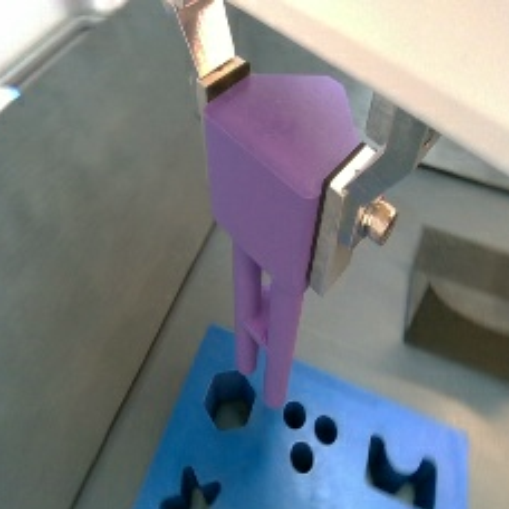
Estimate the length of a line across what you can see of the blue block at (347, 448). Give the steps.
True size ≈ 24.1 cm
Endpoints: (159, 448), (465, 448)
Apparent size = 465 - 159 = 306 px
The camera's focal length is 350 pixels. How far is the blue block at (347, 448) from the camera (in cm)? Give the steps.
Distance from the camera = focal length × true size / apparent size = 350 × 24.1 / 306 = 27.6 cm
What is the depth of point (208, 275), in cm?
42.2
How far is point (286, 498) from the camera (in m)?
0.258
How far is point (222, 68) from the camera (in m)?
0.139
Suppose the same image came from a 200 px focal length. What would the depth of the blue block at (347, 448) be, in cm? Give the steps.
Distance from the camera = focal length × true size / apparent size = 200 × 24.1 / 306 = 15.8 cm
